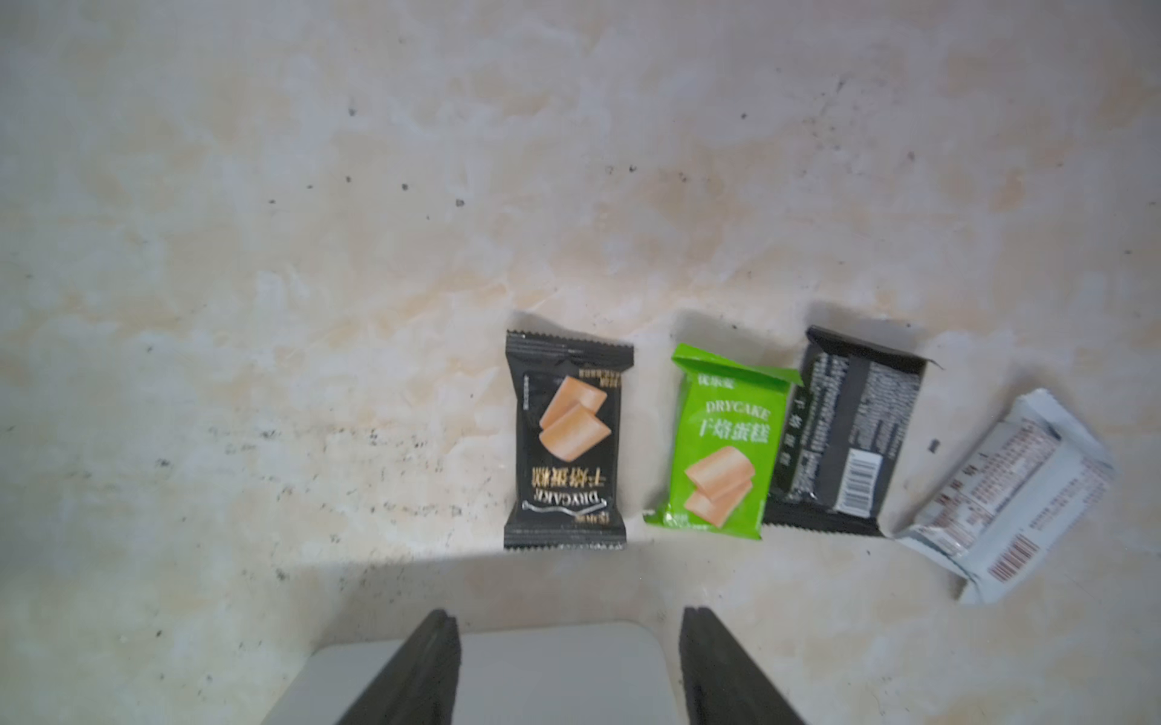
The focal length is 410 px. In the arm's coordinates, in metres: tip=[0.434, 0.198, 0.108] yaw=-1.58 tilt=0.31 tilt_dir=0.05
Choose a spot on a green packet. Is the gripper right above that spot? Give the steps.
Green packet: pixel (731, 403)
Where the gripper would land: (578, 475)
Gap right in the picture ≈ 0.063 m
Gap up in the picture ≈ 0.029 m
Picture right, in the arm's axes = (cos(yaw), sin(yaw)) = (cos(-1.58), sin(-1.58)) = (-0.009, -1.000)
Picture up, in the arm's axes = (-sin(yaw), cos(yaw)) = (1.000, -0.009)
Move = gap right · picture right + gap up · picture up = 0.063 · (-0.009, -1.000) + 0.029 · (1.000, -0.009) = (0.028, -0.063) m
New position = tip + move = (0.434, 0.198) + (0.028, -0.063) = (0.462, 0.135) m
Length of the move = √(0.028² + (-0.063)²) = 0.069 m
Lined up (within 0.02 m)? 0.069 ≥ 0.02, so no
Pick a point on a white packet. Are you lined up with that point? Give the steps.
White packet: pixel (1037, 472)
Where the gripper would land: (578, 475)
Gap right in the picture ≈ 0.194 m
Gap up in the picture ≈ 0.003 m
Picture right, in the arm's axes = (cos(yaw), sin(yaw)) = (cos(-1.58), sin(-1.58)) = (-0.009, -1.000)
Picture up, in the arm's axes = (-sin(yaw), cos(yaw)) = (1.000, -0.009)
Move = gap right · picture right + gap up · picture up = 0.194 · (-0.009, -1.000) + 0.003 · (1.000, -0.009) = (0.001, -0.194) m
New position = tip + move = (0.434, 0.198) + (0.001, -0.194) = (0.435, 0.004) m
Length of the move = √(0.001² + (-0.194)²) = 0.194 m
Lined up (within 0.02 m)? 0.194 ≥ 0.02, so no
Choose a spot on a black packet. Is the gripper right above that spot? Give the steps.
Black packet: pixel (566, 512)
Where the gripper would land: (578, 475)
Gap right in the picture ≈ -0.005 m
Gap up in the picture ≈ -0.016 m
Picture right, in the arm's axes = (cos(yaw), sin(yaw)) = (cos(-1.58), sin(-1.58)) = (-0.009, -1.000)
Picture up, in the arm's axes = (-sin(yaw), cos(yaw)) = (1.000, -0.009)
Move = gap right · picture right + gap up · picture up = -0.005 · (-0.009, -1.000) + (-0.016) · (1.000, -0.009) = (-0.016, 0.005) m
New position = tip + move = (0.434, 0.198) + (-0.016, 0.005) = (0.418, 0.203) m
Length of the move = √((-0.016)² + 0.005²) = 0.017 m
Lined up (within 0.02 m)? 0.017 < 0.02, so yes
